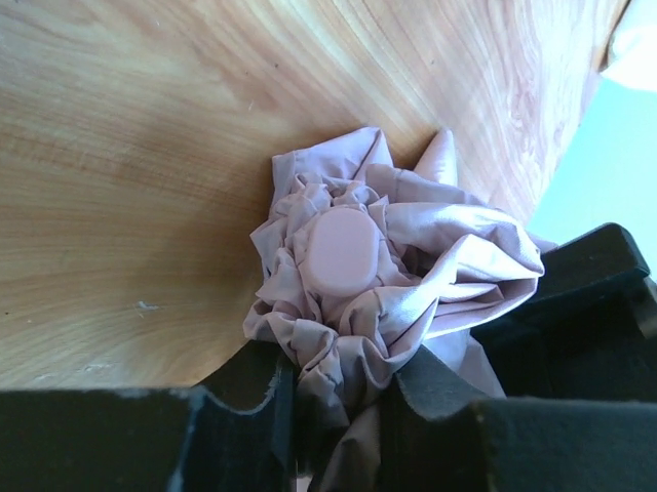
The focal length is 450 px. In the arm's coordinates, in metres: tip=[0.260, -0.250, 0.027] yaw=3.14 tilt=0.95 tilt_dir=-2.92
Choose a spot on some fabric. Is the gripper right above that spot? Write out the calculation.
Fabric: at (461, 269)
Where the gripper would land: (285, 272)
Offset right in the image ≈ 0.003 m
Offset up in the image ≈ 0.033 m
Image right, in the arm's axes = (cos(yaw), sin(yaw)) = (cos(3.14), sin(3.14)) = (-1.000, 0.002)
Image up, in the arm's axes = (-sin(yaw), cos(yaw)) = (-0.002, -1.000)
Move = offset right × image right + offset up × image up = 0.003 × (-1.000, 0.002) + 0.033 × (-0.002, -1.000) = (-0.003, -0.033) m
Goal = tip + move = (0.260, -0.250) + (-0.003, -0.033) = (0.257, -0.283) m
Length of the move = √((-0.003)² + (-0.033)²) = 0.033 m
Lined up (within 0.02 m)? 0.033 ≥ 0.02, so no
